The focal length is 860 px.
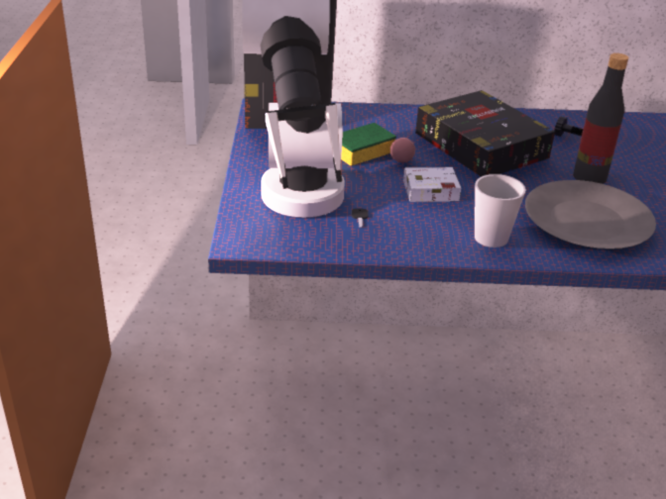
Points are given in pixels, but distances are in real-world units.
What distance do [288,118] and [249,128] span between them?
558mm

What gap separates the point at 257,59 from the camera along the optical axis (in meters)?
1.607

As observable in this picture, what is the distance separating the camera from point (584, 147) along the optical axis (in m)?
1.535

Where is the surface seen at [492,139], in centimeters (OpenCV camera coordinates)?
(28.7, -19.9, 156.7)

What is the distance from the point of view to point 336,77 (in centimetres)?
196.3

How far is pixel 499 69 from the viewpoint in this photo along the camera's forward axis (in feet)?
6.405

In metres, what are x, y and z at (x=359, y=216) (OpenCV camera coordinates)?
(0.044, -0.055, 1.438)

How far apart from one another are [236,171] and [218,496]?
2.488 feet

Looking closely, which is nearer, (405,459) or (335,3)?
(335,3)

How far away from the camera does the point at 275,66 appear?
115.3cm

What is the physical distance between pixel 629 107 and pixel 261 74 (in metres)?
0.900

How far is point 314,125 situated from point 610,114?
20.22 inches

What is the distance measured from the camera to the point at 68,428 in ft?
6.090

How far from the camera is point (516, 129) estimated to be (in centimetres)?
160.3

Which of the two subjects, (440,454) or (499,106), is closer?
(499,106)

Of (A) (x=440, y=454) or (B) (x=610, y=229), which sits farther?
(A) (x=440, y=454)

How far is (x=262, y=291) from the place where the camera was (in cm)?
231.8
